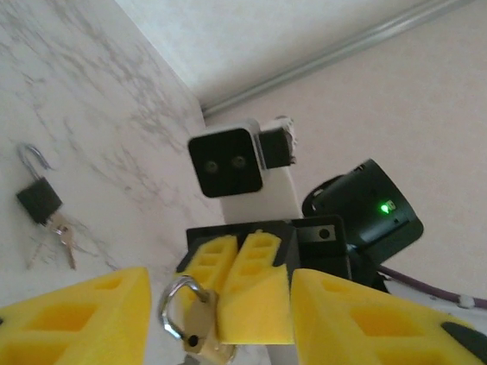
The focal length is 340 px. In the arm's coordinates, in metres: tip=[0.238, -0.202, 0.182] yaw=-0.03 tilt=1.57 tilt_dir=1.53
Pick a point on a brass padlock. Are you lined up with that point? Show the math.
Brass padlock: at (205, 329)
Going straight down, the gripper lands: left of the image
Offset right in the image ~ 0.032 m
Offset up in the image ~ 0.014 m
Image right, in the arm's axes = (cos(yaw), sin(yaw)) = (cos(-0.03), sin(-0.03)) = (1.000, -0.030)
Image up, in the arm's axes = (-sin(yaw), cos(yaw)) = (0.030, 1.000)
Move = offset right * image right + offset up * image up = 0.032 * (1.000, -0.030) + 0.014 * (0.030, 1.000) = (0.032, 0.013) m
Target = tip + move = (0.238, -0.202) + (0.032, 0.013) = (0.270, -0.189) m
Distance to move = sqrt(0.032**2 + 0.013**2) = 0.035 m
Lined up (within 0.02 m)? 0.035 >= 0.02, so no
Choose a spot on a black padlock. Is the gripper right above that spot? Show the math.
Black padlock: at (38, 199)
Going straight down, the gripper lands: left of the image
Offset right in the image ~ -0.001 m
Offset up in the image ~ 0.145 m
Image right, in the arm's axes = (cos(yaw), sin(yaw)) = (cos(-0.03), sin(-0.03)) = (1.000, -0.030)
Image up, in the arm's axes = (-sin(yaw), cos(yaw)) = (0.030, 1.000)
Move = offset right * image right + offset up * image up = -0.001 * (1.000, -0.030) + 0.145 * (0.030, 1.000) = (0.003, 0.145) m
Target = tip + move = (0.238, -0.202) + (0.003, 0.145) = (0.241, -0.057) m
Distance to move = sqrt(0.003**2 + 0.145**2) = 0.145 m
Lined up (within 0.02 m)? 0.145 >= 0.02, so no
